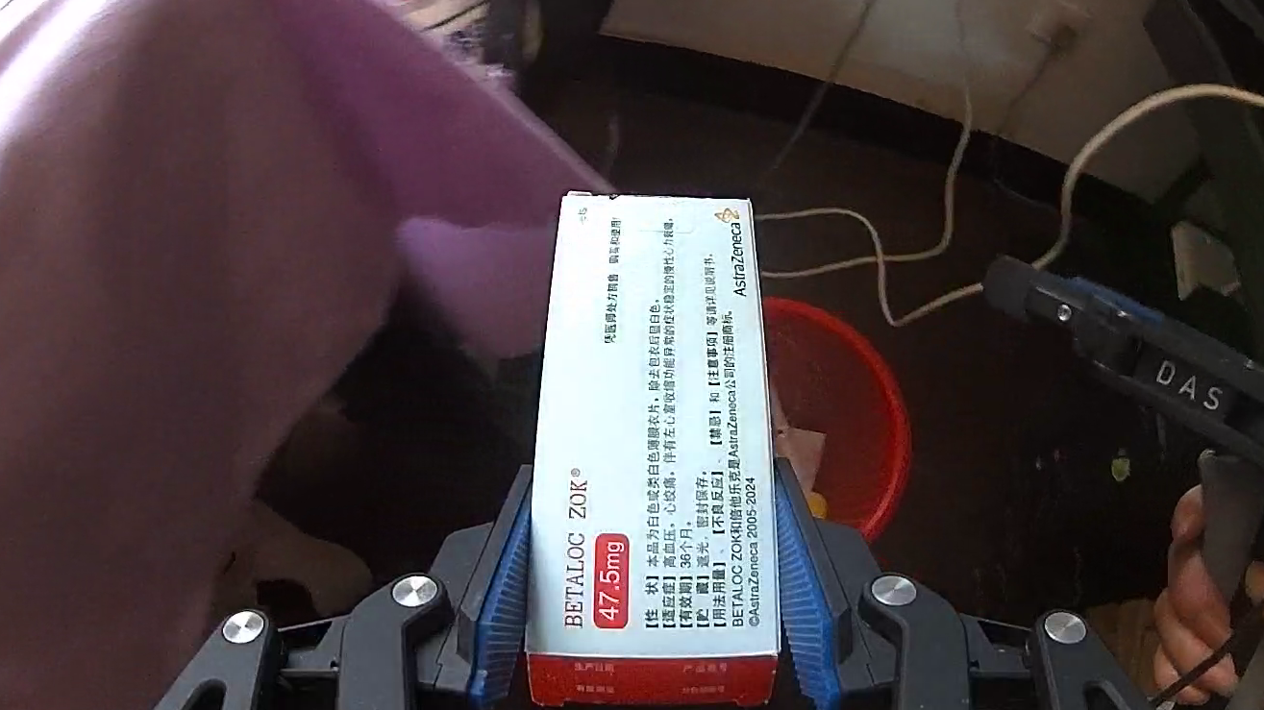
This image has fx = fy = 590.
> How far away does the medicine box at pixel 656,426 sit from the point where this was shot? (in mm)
116 mm
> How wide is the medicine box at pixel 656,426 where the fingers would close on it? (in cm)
4.6 cm
